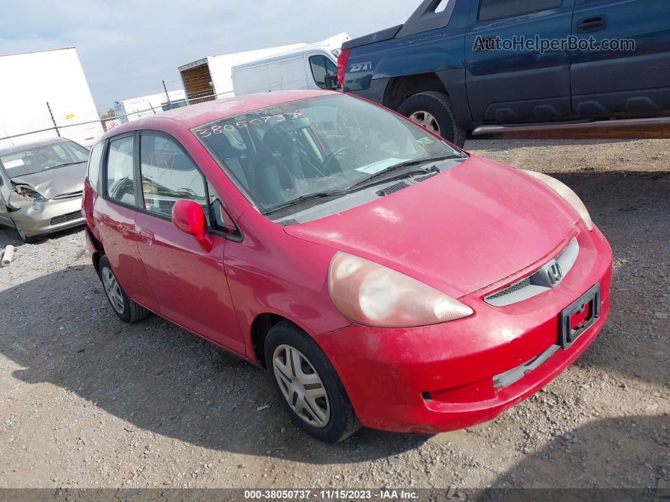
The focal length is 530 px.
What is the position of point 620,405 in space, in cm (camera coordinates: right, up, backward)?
(136, -74, -253)

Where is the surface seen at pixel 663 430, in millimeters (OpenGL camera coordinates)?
(1441, -789, -2330)

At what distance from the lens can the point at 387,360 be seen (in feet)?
7.01

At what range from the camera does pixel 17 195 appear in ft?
27.6

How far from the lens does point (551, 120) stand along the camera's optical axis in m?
5.04

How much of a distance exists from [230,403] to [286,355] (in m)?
0.81

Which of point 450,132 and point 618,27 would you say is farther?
point 450,132

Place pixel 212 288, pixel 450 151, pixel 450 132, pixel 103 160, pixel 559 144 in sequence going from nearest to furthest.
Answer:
pixel 212 288, pixel 450 151, pixel 103 160, pixel 450 132, pixel 559 144

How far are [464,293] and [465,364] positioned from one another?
28 centimetres

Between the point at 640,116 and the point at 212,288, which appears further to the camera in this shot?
the point at 640,116

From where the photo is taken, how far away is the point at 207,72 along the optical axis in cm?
2262

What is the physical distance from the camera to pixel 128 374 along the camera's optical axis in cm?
385

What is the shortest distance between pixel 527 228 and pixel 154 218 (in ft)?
7.39

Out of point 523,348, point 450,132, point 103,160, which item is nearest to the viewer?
point 523,348

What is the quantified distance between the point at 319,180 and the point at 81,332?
9.90ft

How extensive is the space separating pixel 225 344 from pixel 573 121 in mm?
3775

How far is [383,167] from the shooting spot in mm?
3146

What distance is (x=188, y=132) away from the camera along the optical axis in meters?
3.15

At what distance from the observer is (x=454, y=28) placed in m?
5.38

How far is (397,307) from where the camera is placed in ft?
7.14

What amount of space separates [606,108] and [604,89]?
17cm

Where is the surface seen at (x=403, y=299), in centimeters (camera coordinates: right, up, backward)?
(28, -20, -219)
